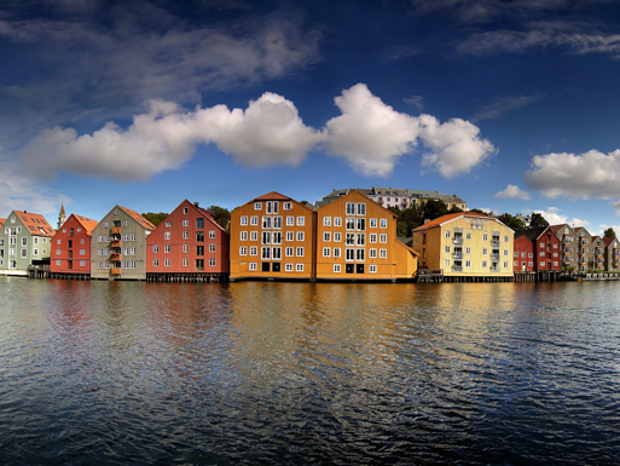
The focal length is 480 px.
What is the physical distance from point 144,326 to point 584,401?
24.0m

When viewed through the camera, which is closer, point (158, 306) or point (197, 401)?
point (197, 401)

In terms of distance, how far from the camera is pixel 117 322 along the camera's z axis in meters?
31.6

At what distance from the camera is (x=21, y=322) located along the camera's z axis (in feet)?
102

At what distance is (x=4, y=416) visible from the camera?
44.3ft

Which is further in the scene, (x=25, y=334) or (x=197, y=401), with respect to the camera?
(x=25, y=334)

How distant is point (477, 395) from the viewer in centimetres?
1666

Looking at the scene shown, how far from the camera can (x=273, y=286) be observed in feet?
233

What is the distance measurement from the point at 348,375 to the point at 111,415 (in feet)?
28.8

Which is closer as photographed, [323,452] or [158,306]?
[323,452]

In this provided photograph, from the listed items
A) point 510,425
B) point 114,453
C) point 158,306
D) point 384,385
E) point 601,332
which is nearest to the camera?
point 114,453

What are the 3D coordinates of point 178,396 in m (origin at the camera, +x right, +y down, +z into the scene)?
(-4.37, 5.40, 15.59)

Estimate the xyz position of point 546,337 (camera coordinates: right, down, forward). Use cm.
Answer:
(1366, 606, 2854)

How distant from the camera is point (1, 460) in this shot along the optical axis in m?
10.9

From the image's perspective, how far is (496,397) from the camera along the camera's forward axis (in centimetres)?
1647

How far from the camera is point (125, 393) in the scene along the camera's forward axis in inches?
621

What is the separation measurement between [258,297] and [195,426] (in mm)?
38605

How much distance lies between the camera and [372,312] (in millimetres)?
38403

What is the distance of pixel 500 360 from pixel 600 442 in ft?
29.2

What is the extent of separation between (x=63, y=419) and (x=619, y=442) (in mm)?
15318

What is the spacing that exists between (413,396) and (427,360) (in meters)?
5.52

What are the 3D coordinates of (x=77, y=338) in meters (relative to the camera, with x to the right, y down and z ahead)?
(-12.71, 5.78, 25.54)

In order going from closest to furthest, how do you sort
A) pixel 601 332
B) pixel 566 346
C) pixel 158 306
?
pixel 566 346
pixel 601 332
pixel 158 306
